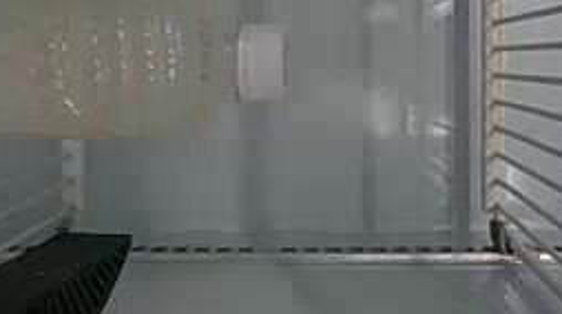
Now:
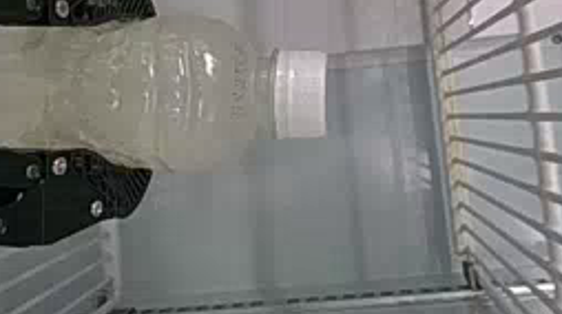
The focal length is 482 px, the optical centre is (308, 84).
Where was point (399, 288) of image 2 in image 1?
[411, 243]
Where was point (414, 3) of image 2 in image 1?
out of view
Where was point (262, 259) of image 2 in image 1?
[252, 198]
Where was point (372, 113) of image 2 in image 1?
[398, 40]
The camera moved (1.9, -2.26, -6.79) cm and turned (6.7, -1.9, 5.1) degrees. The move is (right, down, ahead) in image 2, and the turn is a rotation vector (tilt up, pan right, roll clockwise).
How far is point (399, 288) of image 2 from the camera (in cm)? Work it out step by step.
In image 1: (411, 243)
Lens distortion: small
Without the rotation = (411, 243) rotated by (-6.7, 1.9, -5.1) degrees = (450, 299)
Parallax in x = 450 − 399 = 51 px
Pixels from centre = 450 − 308 = 142 px
Depth = (focal length × move right − pixels from centre × move ahead) / parallax = (482 × 1.9 − 142 × (-6.79)) / 51 = (915.8 − (-964.18)) / 51 = 1879.98 / 51 = 36.9 cm
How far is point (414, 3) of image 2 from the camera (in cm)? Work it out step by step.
In image 1: out of view, so can't triangulate
Estimated depth ≈ 39.0 cm
